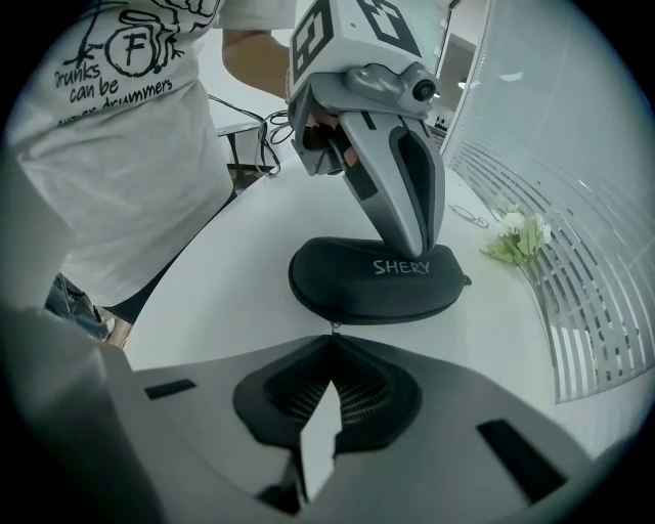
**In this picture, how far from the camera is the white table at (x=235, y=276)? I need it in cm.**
approximately 14.9 centimetres

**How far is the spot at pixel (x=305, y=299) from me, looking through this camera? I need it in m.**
approximately 0.104 metres

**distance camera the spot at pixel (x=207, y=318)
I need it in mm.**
approximately 119 millimetres

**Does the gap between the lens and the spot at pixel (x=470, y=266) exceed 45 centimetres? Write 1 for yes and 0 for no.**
0

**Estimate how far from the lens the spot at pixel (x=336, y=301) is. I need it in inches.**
approximately 3.8 inches

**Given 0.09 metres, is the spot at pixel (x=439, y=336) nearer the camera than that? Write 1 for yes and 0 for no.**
0

